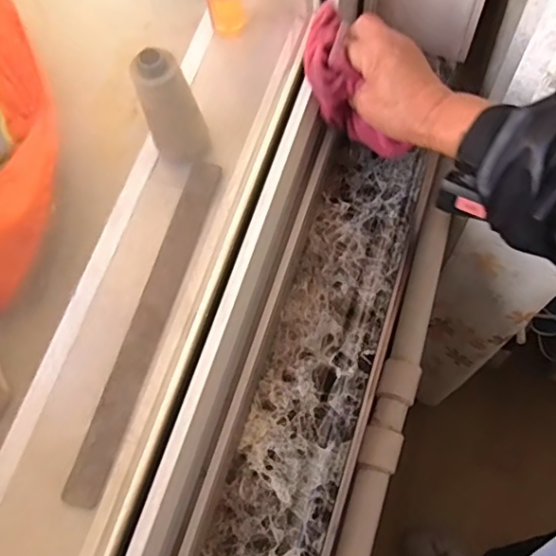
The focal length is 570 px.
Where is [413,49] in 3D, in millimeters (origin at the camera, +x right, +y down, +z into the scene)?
(109, -182, 466)

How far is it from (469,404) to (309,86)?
1.002 metres

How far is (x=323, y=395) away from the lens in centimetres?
48.0

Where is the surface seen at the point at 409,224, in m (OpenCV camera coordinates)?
(0.127, -0.051, 0.547)

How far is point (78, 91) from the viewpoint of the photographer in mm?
698

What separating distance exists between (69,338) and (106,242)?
0.094 m

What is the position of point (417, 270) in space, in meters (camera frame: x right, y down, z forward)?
(0.149, -0.008, 0.602)

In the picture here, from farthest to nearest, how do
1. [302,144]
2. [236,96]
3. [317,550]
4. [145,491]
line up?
[236,96] > [302,144] > [317,550] > [145,491]

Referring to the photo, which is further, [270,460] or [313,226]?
[313,226]

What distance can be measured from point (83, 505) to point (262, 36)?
514mm

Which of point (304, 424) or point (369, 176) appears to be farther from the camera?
point (369, 176)

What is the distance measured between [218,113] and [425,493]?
972 mm

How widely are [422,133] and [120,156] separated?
0.384 metres

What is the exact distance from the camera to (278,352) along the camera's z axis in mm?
495

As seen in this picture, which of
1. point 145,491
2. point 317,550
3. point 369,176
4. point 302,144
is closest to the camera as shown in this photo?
point 145,491

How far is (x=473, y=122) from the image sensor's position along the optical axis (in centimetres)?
41.7

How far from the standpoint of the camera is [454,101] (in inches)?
17.44

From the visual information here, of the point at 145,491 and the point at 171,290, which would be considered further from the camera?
the point at 171,290

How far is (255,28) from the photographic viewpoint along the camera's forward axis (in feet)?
2.168

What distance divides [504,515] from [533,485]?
98mm

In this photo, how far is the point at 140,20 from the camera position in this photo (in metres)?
0.745

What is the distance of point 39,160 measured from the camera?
1.869ft

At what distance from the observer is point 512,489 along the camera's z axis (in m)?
1.251
